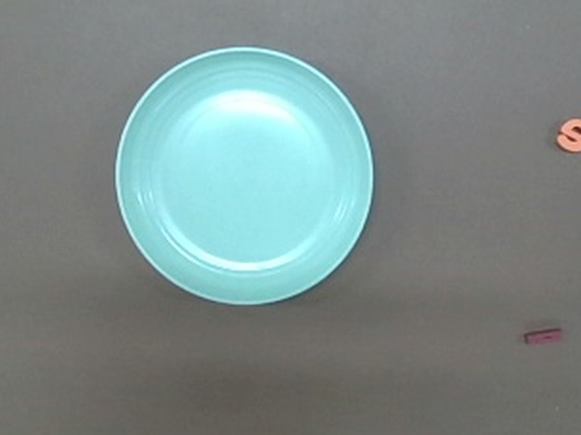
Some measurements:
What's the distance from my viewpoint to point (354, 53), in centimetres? 57.3 centimetres
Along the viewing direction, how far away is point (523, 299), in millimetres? 597 millimetres
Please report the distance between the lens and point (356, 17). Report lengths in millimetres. 570 millimetres
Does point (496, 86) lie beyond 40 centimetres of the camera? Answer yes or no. Yes
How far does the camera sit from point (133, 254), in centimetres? 59.5 centimetres
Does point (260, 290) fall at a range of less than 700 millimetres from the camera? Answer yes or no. Yes
